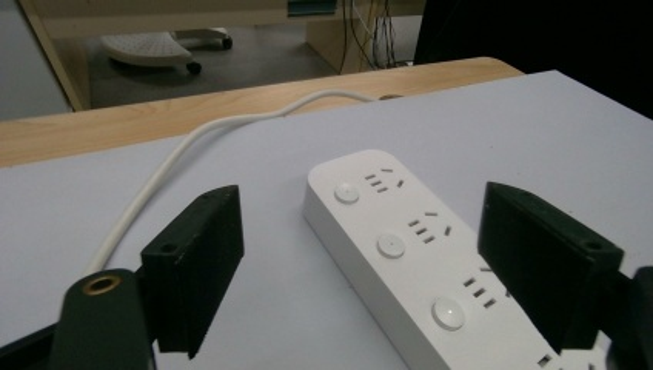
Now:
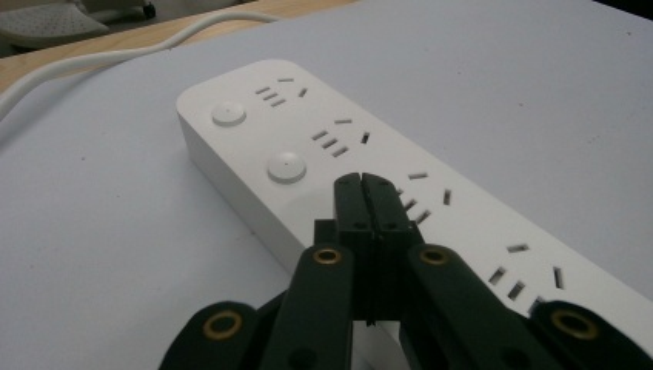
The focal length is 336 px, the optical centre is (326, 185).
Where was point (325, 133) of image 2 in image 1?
[418, 222]
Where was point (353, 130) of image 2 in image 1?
[438, 222]
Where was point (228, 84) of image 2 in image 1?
[344, 167]
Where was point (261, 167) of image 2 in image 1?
[372, 242]
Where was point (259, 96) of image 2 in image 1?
[368, 181]
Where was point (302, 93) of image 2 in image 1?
[400, 184]
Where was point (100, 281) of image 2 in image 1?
[242, 303]
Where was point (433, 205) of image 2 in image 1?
[498, 296]
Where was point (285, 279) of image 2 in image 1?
[374, 329]
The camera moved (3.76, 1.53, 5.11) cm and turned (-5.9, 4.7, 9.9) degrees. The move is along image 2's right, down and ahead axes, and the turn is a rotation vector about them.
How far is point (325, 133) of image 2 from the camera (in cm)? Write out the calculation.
In image 1: (418, 222)
Lens distortion: small
With the camera's turn undone = (418, 222) rotated by (5.9, -4.7, -9.9) degrees = (391, 173)
Disparity in x = 391 - 325 = 66 px
Pixels from centre = 391 - 326 = 65 px
Depth = (focal length * move right - pixels from centre * move ahead) / disparity = (336 * 3.76 - 65 * 5.11) / 66 = (1263.36 - 332.15) / 66 = 931.21 / 66 = 14.1 cm
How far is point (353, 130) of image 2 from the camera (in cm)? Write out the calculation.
In image 1: (438, 222)
Lens distortion: small
With the camera's turn undone = (438, 222) rotated by (5.9, -4.7, -9.9) degrees = (410, 170)
Disparity in x = 410 - 353 = 57 px
Pixels from centre = 410 - 326 = 84 px
Depth = (focal length * move right - pixels from centre * move ahead) / disparity = (336 * 3.76 - 84 * 5.11) / 57 = (1263.36 - 429.24) / 57 = 834.12 / 57 = 14.6 cm
